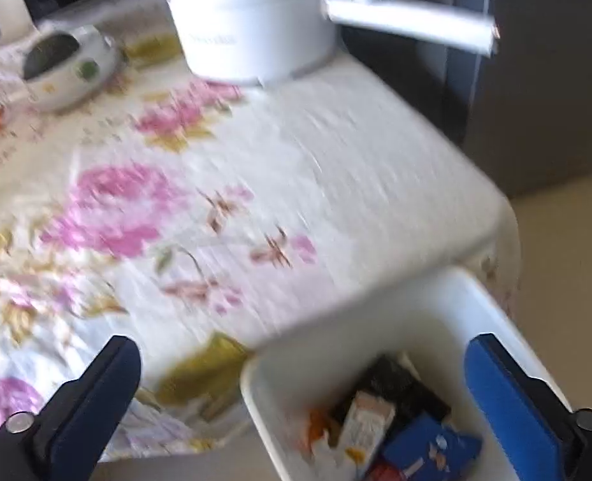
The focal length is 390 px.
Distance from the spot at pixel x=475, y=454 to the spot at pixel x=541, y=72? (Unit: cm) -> roughly 50.4 centimeters
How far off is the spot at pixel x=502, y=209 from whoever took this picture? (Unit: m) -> roughly 0.309 meters
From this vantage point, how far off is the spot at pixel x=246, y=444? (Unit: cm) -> roughly 50.3 centimeters
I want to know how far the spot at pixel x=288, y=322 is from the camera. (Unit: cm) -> roughly 27.3 centimeters
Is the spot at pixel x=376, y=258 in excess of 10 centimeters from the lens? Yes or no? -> yes
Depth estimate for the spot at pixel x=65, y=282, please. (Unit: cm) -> roughly 31.7 centimeters
